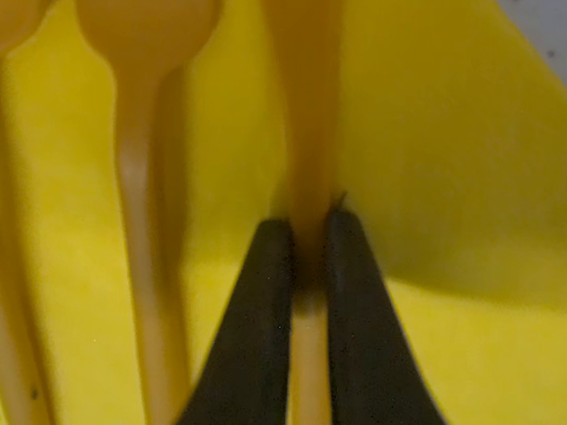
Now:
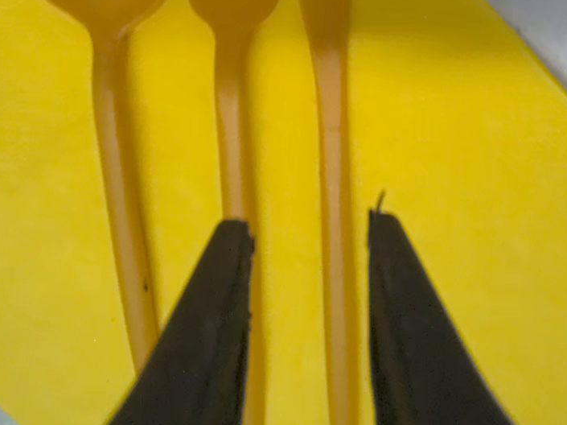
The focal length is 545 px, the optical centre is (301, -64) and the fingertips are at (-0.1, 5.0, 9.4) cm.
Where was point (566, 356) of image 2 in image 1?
out of view
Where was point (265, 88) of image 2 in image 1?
[194, 150]
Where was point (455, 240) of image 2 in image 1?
[461, 364]
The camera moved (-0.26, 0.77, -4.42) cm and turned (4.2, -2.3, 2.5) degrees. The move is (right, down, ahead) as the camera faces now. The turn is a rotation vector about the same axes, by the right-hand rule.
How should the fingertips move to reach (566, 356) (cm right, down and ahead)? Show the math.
In image 1: out of view, so can't triangulate
Depth by eye: about 13.9 cm
Right of the camera: about 6.8 cm
Down from the camera: about 10.1 cm
Offset = (right, down, depth) - fingertips = (6.8, 10.1, 13.9) - (-0.1, 5.0, 9.4) = (6.9, 5.1, 4.5) cm
Would closing now pinch that exact spot? no
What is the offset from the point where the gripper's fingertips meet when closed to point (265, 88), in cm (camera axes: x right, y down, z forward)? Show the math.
In image 1: (194, 150)
Lens distortion: small
With the camera's turn undone = (194, 150) rotated by (-4.2, 2.3, -2.5) degrees = (224, 200)
Parallax in y = 200 - 88 = 112 px
Pixels from centre = 200 - (-64) = 264 px
Depth = (focal length * move down - pixels from centre * move ahead) / parallax = (545 * 0.77 - 264 * (-4.42)) / 112 = (419.65 - (-1166.88)) / 112 = 1586.53 / 112 = 14.2 cm
Right of the camera: about -0.9 cm
Down from the camera: about 3.7 cm
Offset = (right, down, depth) - fingertips = (-0.9, 3.7, 14.2) - (-0.1, 5.0, 9.4) = (-0.8, -1.3, 4.8) cm
Would closing now pinch that exact spot? no
